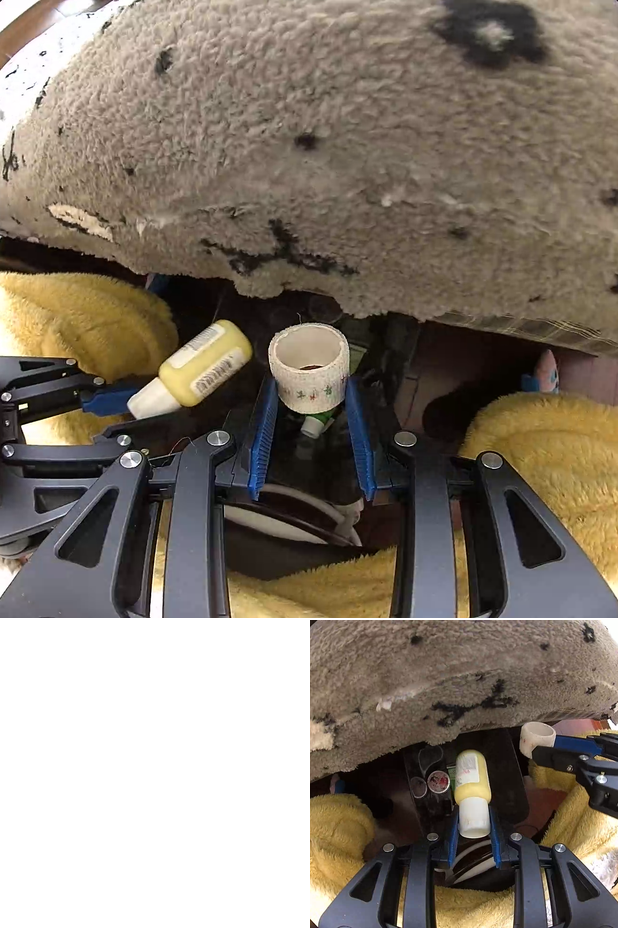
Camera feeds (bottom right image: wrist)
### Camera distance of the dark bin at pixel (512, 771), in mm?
roughly 257 mm

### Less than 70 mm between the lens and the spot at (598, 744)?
nope

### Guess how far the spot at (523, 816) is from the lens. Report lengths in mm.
roughly 244 mm

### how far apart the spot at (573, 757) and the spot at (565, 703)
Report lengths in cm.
roughly 16.0 cm

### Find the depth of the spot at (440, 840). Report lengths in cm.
roughly 7.8 cm

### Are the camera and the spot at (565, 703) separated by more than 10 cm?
yep

